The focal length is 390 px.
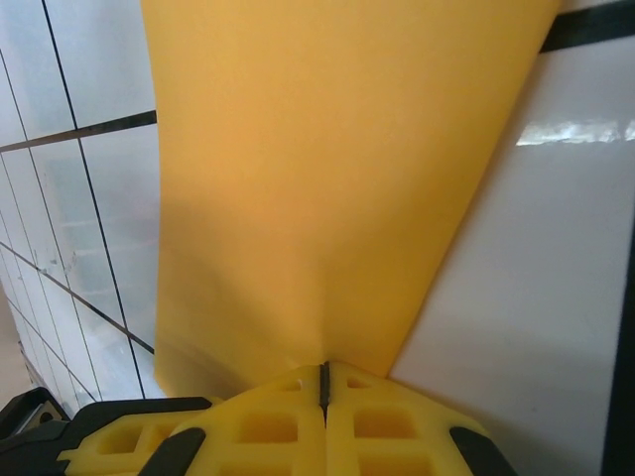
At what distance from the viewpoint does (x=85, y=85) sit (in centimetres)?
15.3

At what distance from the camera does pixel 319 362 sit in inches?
3.79

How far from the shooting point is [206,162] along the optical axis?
10.5 centimetres

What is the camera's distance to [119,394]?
0.250m

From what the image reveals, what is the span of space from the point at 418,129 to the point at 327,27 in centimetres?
2.5

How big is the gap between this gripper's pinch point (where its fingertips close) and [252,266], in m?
0.035

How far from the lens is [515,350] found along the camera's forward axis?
0.062 meters

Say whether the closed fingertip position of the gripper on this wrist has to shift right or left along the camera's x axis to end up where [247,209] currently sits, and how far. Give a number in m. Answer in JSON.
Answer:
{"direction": "left", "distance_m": 0.019}

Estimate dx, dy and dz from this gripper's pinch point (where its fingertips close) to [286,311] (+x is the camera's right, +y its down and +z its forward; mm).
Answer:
(-10, -17, 5)

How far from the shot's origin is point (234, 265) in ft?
0.358

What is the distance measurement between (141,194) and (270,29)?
0.298 ft

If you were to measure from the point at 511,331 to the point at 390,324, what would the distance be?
0.076 feet

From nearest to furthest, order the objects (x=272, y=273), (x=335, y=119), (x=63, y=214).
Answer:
(x=335, y=119)
(x=272, y=273)
(x=63, y=214)

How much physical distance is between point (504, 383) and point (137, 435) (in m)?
0.100

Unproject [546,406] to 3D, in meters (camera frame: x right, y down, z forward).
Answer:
(0.036, 0.026, 0.061)

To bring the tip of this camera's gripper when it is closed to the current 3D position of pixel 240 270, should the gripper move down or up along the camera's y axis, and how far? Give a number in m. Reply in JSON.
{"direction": "up", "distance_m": 0.027}

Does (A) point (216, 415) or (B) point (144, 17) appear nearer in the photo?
(A) point (216, 415)

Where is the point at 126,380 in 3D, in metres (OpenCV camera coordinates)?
(-0.113, 0.082, 0.230)

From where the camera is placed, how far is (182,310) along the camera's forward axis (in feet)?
0.464

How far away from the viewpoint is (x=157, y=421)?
11.2 cm

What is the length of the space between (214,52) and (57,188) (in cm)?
18.4

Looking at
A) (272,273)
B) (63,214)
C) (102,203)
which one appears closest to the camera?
(272,273)

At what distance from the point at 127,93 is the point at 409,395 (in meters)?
0.126

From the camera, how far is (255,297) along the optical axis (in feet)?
0.348

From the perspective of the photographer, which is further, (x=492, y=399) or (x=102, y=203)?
(x=102, y=203)

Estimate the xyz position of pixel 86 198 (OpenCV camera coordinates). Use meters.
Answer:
(-0.112, -0.021, 0.190)

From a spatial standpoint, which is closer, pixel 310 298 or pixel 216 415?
pixel 216 415
